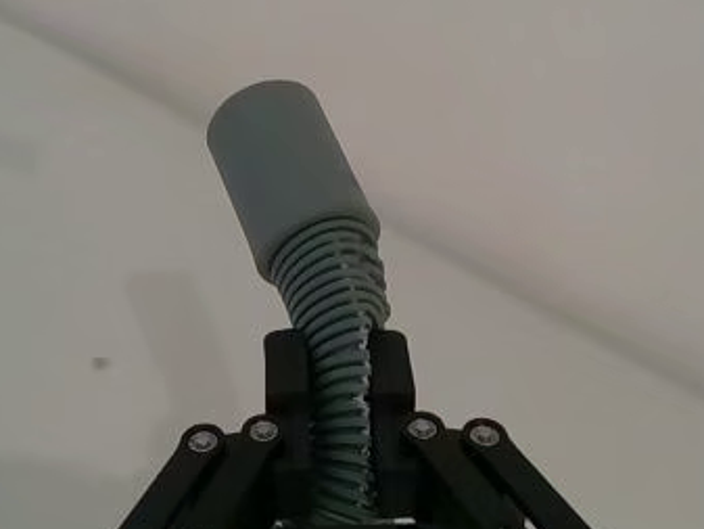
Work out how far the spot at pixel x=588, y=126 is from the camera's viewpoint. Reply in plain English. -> Looking through the camera, the spot at pixel x=588, y=126 is about 37.7 centimetres away.
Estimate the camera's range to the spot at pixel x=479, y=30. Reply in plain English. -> From where the picture was taken, the spot at pixel x=479, y=30 is about 38.1 centimetres away.
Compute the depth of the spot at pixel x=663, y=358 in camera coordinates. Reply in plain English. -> In camera coordinates, the spot at pixel x=663, y=358 has a depth of 38.5 centimetres.
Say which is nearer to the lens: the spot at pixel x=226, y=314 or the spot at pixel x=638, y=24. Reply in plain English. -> The nearer to the camera, of the spot at pixel x=226, y=314 and the spot at pixel x=638, y=24, is the spot at pixel x=226, y=314.
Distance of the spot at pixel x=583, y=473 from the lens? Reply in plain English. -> The photo places the spot at pixel x=583, y=473 at a depth of 30.9 centimetres.
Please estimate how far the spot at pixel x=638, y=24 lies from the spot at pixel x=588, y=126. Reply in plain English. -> Taking depth into account, the spot at pixel x=638, y=24 and the spot at pixel x=588, y=126 are 4.9 centimetres apart.
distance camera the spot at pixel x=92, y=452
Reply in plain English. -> The estimated depth of the spot at pixel x=92, y=452 from the camera is 24.3 centimetres.
